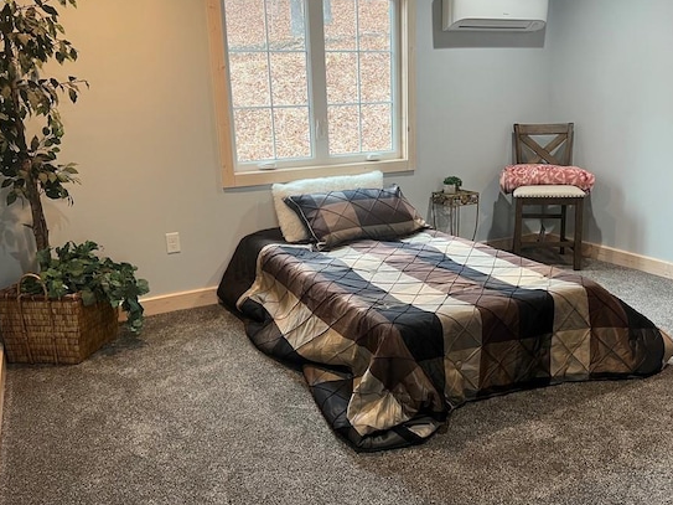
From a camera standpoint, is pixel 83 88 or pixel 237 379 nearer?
pixel 237 379

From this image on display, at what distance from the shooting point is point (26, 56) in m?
2.71

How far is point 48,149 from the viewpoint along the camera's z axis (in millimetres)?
3158

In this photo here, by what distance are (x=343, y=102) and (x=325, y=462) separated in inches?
100

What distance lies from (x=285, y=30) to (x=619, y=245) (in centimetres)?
273

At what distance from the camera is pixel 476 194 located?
13.4 ft

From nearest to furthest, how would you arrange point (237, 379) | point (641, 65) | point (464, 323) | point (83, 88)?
point (464, 323)
point (237, 379)
point (83, 88)
point (641, 65)

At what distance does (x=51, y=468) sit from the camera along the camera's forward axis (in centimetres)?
208

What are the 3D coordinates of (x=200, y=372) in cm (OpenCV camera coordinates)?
(-64, 56, 278)

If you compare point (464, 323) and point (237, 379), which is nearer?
point (464, 323)

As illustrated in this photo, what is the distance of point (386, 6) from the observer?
3.91 m

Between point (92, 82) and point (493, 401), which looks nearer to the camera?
point (493, 401)

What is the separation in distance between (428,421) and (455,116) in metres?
2.63

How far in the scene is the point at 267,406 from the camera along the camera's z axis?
96.4 inches

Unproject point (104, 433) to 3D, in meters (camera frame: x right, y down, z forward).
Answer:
(-0.89, 0.70, 2.30)

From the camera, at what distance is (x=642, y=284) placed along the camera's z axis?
370 cm

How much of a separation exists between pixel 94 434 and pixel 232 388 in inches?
22.7

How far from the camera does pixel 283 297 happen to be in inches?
121

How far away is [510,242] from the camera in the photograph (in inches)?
181

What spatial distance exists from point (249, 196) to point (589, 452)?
7.97 feet

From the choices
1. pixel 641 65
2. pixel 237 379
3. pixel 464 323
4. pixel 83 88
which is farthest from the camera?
pixel 641 65

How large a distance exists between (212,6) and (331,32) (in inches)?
30.8

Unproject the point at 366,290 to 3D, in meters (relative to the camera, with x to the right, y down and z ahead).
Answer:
(0.13, 0.17, 2.59)
